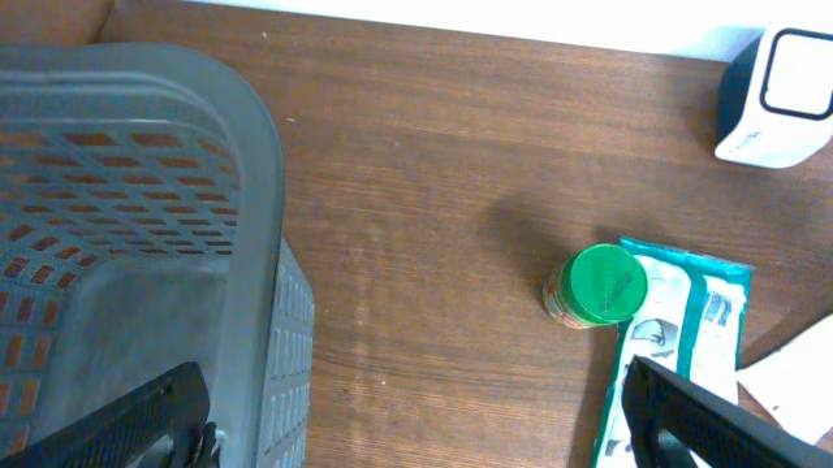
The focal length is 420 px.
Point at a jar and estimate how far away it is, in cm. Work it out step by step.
Location: (596, 285)
Edge pixels: (542, 296), (646, 276)
Apparent span = √((646 − 542)² + (296 − 276)²) = 106 px
Physical span ≈ 9.4 cm
Depth = focal length × physical span / apparent span = 420 × 9.4 / 106 = 37.2 cm
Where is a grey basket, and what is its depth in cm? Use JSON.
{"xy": [151, 277], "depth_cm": 41.5}
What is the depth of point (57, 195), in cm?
28.6
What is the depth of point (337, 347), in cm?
41.8
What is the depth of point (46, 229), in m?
0.325
